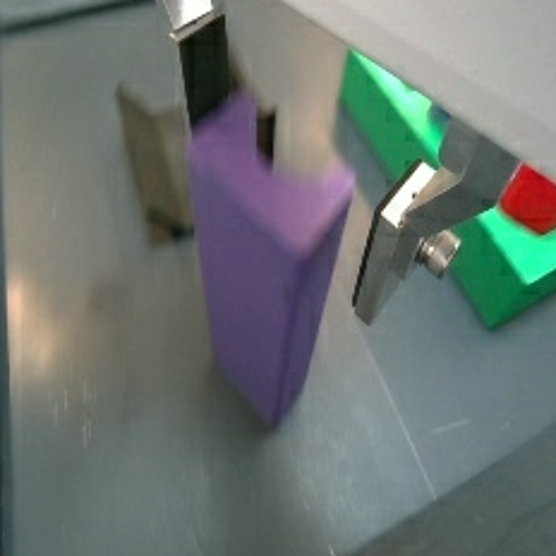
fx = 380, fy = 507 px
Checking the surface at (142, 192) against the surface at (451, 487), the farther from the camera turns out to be the surface at (142, 192).
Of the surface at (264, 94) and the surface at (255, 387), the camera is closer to the surface at (255, 387).
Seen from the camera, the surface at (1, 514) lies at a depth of 8.5in.
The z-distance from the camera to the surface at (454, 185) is 3.6in.
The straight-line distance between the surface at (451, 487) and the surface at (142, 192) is 10.3in.
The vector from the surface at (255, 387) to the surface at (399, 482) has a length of 4.1in.
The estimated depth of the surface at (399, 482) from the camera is 9.5in.
